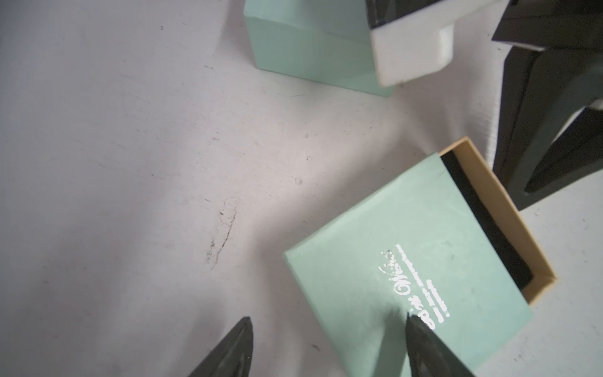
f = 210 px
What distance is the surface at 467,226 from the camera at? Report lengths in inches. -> 4.2 in
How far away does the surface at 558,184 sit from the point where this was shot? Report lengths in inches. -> 4.5 in
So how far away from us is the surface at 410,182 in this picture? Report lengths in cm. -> 10.7 cm
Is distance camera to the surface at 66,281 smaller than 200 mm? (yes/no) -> yes
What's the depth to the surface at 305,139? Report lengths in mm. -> 139 mm
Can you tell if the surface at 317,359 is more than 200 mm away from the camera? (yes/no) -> no
